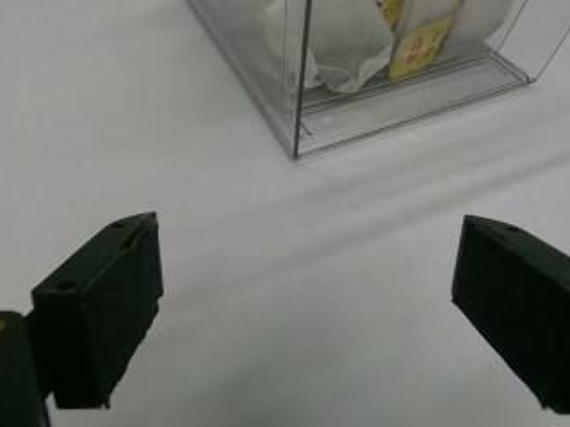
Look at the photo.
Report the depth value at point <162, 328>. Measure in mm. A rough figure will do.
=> 136
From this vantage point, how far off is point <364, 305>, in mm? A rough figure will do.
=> 145
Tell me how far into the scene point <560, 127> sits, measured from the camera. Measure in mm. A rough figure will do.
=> 206
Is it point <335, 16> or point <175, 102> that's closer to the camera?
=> point <335, 16>
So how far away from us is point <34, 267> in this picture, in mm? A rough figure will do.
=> 146
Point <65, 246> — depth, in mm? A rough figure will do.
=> 152
